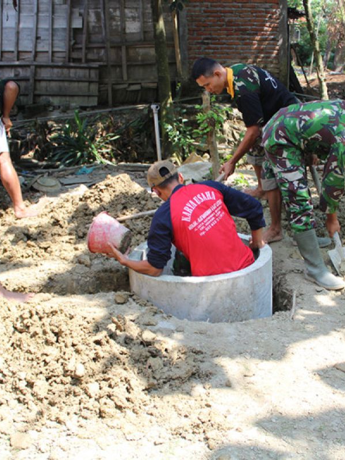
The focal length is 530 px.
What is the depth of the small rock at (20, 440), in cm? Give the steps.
Edge pixels: (9, 440), (31, 440)
True size ≈ 10.1 cm
Size in pixels = 31 − 9 = 22 px
Depth = focal length × true size ÷ size in pixels = 530 × 10.1 ÷ 22 = 243.3 cm
